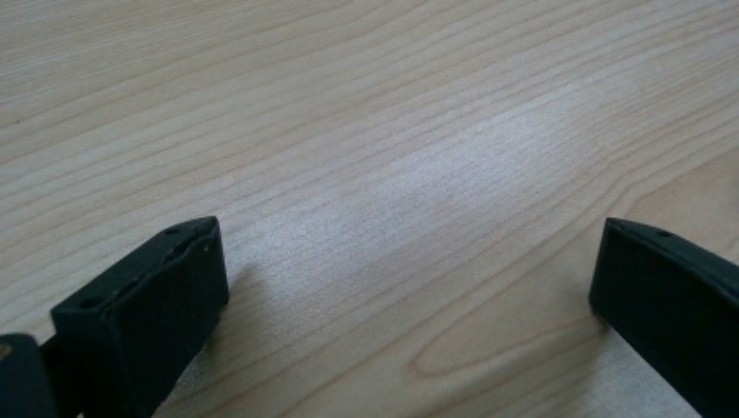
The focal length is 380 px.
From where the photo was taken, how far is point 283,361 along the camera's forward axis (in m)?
0.09

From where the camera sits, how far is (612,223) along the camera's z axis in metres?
0.08

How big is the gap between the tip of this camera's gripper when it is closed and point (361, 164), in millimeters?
24

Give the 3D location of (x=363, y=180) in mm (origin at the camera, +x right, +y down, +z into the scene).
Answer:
(-2, -9, 112)

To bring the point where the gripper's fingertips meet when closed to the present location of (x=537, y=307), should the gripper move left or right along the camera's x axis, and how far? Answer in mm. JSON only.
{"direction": "right", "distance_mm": 33}

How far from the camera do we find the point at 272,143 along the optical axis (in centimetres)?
11.8

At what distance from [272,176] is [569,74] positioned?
107mm

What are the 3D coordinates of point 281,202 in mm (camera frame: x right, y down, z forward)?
(-25, -2, 109)

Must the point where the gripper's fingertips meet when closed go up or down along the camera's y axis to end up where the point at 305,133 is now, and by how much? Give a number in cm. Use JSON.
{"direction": "up", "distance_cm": 3.2}

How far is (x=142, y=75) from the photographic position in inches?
5.17

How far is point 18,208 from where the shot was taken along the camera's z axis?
4.27 inches

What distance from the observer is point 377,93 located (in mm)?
127

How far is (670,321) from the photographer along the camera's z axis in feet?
0.22

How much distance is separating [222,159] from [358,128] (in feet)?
0.14

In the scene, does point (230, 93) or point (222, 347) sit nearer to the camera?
point (222, 347)

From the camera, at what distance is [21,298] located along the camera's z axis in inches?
3.83

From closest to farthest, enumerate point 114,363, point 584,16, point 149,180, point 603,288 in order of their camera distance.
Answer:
point 114,363 < point 603,288 < point 149,180 < point 584,16

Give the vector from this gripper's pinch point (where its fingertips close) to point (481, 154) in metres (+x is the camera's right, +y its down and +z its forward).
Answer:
(0.025, -0.024, 0.003)

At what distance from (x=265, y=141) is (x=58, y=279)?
67mm

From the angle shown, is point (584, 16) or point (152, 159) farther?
point (584, 16)

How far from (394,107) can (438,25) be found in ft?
0.14

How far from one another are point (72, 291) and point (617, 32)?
0.646ft

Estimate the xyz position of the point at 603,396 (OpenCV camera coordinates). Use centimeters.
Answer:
(5.4, 4.3, 8.7)

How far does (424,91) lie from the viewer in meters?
0.13

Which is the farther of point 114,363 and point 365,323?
point 365,323

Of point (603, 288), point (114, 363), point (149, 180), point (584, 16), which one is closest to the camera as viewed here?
point (114, 363)
